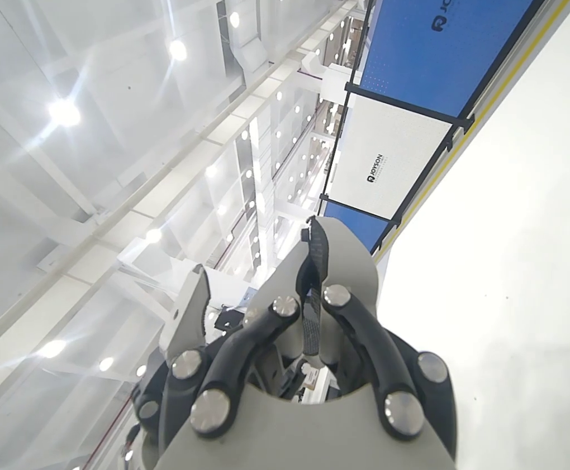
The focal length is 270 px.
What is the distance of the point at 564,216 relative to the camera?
0.547 feet

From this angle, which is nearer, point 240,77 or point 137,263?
point 137,263

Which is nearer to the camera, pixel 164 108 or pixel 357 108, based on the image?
pixel 357 108

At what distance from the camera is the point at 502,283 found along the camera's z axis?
8.10 inches

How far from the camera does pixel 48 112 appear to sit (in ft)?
17.347

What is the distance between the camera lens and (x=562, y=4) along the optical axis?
1208 mm

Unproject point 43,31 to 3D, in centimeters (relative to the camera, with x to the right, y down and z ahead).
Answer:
(-407.0, -347.8, 487.1)

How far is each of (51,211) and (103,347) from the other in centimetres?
346.8

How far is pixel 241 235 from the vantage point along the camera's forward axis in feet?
31.700

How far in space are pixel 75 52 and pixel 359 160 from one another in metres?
6.001

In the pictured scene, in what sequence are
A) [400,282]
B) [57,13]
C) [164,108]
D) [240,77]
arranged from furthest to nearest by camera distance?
1. [240,77]
2. [164,108]
3. [57,13]
4. [400,282]

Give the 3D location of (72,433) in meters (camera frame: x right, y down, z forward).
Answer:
(-5.196, 4.970, 6.726)

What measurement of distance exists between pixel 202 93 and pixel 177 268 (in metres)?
5.044

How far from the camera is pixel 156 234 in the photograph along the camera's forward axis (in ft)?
22.401

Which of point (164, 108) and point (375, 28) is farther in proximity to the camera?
point (164, 108)

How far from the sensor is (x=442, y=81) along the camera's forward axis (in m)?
1.908

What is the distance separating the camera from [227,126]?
7941mm

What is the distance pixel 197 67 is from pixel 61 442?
10.084m

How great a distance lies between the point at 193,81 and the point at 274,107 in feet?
9.698

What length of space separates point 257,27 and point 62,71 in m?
5.433

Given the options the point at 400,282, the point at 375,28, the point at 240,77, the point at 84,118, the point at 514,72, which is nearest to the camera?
the point at 400,282

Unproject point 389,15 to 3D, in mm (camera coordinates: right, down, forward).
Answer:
(776, -1592, 1779)

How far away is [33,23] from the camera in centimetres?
473.0
